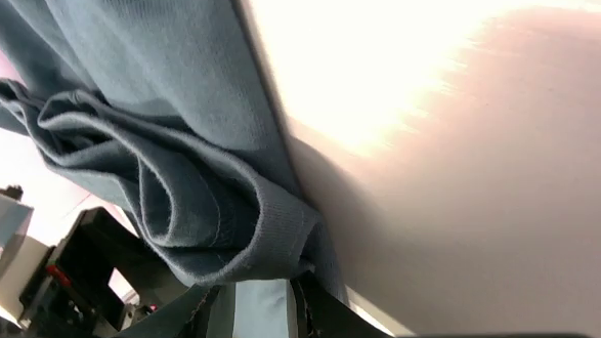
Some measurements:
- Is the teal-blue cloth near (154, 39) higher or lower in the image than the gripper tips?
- higher
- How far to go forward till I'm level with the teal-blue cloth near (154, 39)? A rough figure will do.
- 0.03 m
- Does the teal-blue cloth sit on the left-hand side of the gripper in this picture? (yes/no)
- yes
